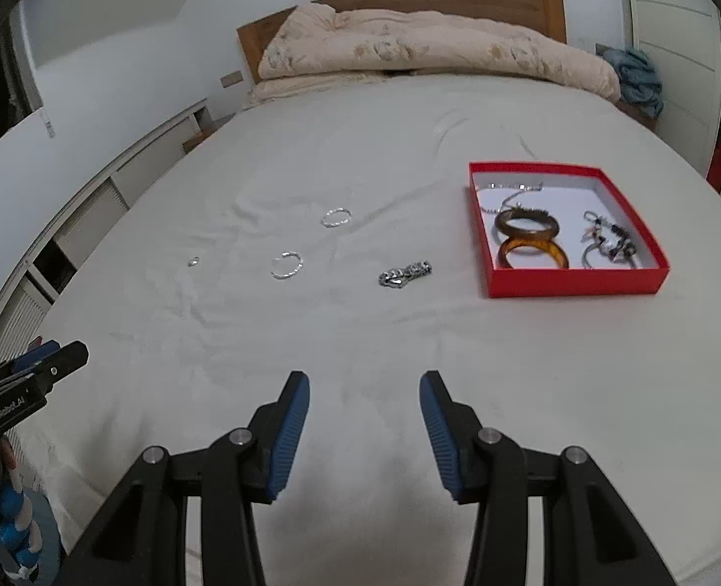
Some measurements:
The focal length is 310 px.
Between pixel x=545, y=486 and pixel x=414, y=213, the one more in the foreground is pixel x=545, y=486.
The z-distance from the camera to pixel x=174, y=109 is 138 centimeters.
Pixel x=557, y=219 and pixel x=452, y=46 differ in depth, and the closer of them is pixel x=557, y=219.
